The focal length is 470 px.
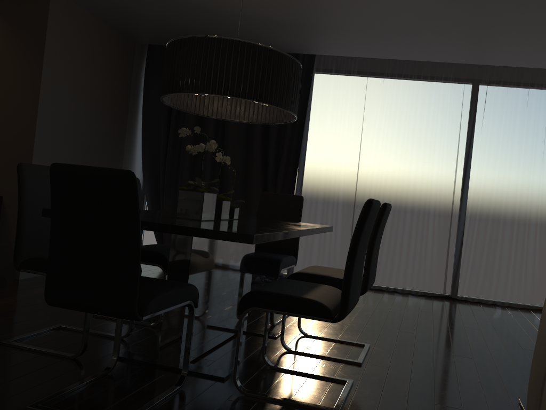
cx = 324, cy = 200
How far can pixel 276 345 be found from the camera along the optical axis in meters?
2.95

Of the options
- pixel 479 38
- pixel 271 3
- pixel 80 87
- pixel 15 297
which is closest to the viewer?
pixel 15 297

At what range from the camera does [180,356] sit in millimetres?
2370

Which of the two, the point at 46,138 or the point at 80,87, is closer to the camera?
the point at 46,138

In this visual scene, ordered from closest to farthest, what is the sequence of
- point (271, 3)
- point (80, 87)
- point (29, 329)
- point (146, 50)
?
point (29, 329)
point (271, 3)
point (80, 87)
point (146, 50)

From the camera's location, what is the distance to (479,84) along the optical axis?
5276mm

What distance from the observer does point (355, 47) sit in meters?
4.69

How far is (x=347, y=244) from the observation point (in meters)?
5.40

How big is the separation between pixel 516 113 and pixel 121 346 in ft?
15.0

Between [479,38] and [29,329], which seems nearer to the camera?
[29,329]

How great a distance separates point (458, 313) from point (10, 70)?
4.63 meters

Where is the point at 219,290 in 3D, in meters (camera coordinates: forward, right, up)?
(2.75, -0.61, -0.53)

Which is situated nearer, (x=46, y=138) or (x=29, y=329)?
(x=29, y=329)

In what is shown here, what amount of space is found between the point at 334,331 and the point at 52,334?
1.80 metres

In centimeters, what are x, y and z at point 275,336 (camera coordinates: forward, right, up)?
(310, -32, -90)

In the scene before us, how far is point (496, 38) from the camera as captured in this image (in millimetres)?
4072

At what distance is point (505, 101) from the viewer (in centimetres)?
519

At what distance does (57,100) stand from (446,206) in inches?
158

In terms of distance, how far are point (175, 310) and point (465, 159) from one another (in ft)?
12.7

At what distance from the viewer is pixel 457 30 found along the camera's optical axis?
3986 millimetres

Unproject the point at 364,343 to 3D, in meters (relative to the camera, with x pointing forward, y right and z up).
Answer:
(3.15, 0.27, -0.96)

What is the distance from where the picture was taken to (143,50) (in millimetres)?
5503

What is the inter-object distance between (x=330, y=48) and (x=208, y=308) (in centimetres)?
314
